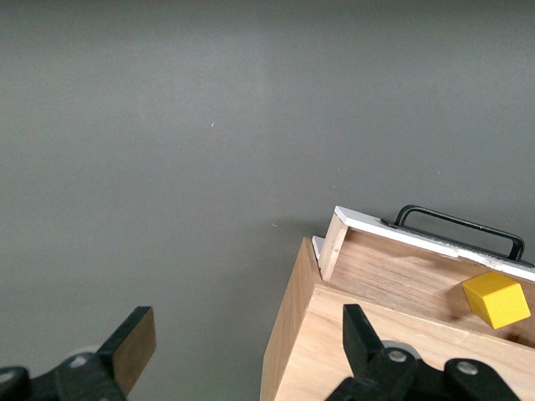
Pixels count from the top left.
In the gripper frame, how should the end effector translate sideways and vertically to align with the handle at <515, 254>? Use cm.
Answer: right by 32.8 centimetres / down by 2.5 centimetres
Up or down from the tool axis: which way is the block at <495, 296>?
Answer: down
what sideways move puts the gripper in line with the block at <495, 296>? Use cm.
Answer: right by 28.9 centimetres
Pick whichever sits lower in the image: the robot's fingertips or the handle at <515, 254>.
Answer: the robot's fingertips
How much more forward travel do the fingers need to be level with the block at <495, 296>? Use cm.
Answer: 22.9 centimetres
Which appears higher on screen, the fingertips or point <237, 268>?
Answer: point <237, 268>
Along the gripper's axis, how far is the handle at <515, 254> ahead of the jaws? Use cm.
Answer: 25.1 centimetres
